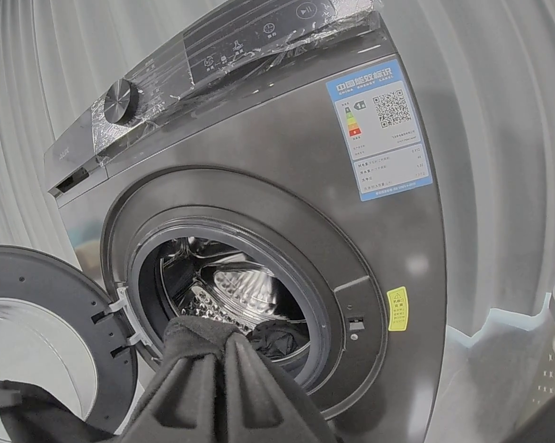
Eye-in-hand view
The spot at pixel <321, 379> has a depth from the camera of 31.8 cm.
The estimated depth of the spot at pixel <26, 139> from the camera is 91.9 cm.
The range from the camera to the spot at pixel <336, 117> is 20.9 cm.
